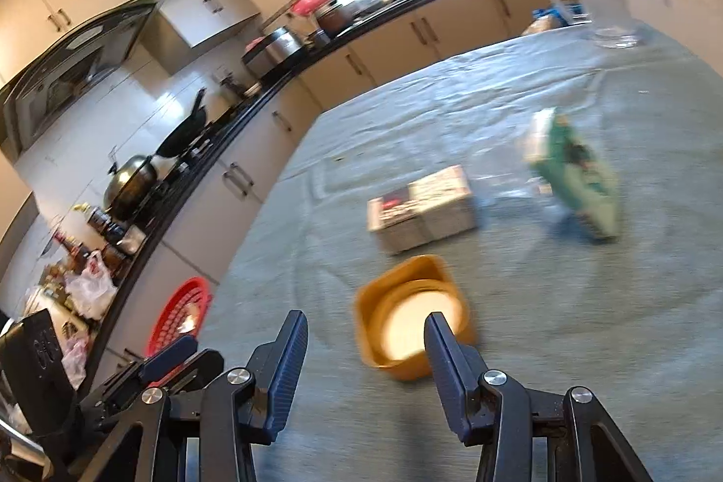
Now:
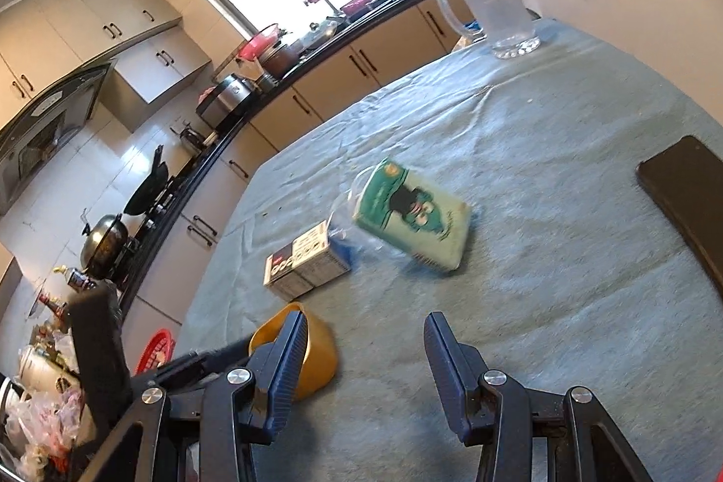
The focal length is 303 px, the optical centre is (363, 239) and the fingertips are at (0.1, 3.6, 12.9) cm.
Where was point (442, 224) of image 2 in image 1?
[604, 188]
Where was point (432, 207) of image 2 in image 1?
[594, 168]
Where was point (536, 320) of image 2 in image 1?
[684, 296]
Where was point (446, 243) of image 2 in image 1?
[609, 208]
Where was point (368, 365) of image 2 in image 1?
[518, 336]
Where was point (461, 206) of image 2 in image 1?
[614, 174]
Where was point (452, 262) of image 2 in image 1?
[610, 229]
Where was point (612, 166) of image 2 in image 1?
out of view
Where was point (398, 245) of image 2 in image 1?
[570, 200]
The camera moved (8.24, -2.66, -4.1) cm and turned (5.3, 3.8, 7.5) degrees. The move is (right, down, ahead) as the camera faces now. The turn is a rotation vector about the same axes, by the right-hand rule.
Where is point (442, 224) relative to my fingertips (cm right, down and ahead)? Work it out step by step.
In image 1: (604, 188)
Lens distortion: too large to triangulate
Depth ≈ 19.3 cm
Right of the camera = (x − centre x) × depth / focal length = (442 − 363) × 19.3 / 303 = 5.0 cm
Down from the camera = (y − centre y) × depth / focal length = (224 − 239) × 19.3 / 303 = -1.0 cm
From the fingertips = (right, down, depth) − fingertips = (5.0, -1.0, 19.3) − (0.1, 3.6, 12.9) = (4.9, -4.6, 6.4) cm
If I closed now, would that point be between the fingertips? no
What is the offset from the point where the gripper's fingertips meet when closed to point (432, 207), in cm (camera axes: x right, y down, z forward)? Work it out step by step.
In image 1: (594, 168)
Lens distortion: too large to triangulate
Depth ≈ 19.5 cm
Right of the camera = (x − centre x) × depth / focal length = (432 − 363) × 19.5 / 303 = 4.4 cm
Down from the camera = (y − centre y) × depth / focal length = (207 − 239) × 19.5 / 303 = -2.1 cm
From the fingertips = (right, down, depth) − fingertips = (4.4, -2.1, 19.5) − (0.1, 3.6, 12.9) = (4.3, -5.7, 6.6) cm
If I closed now, would that point be between the fingertips? no
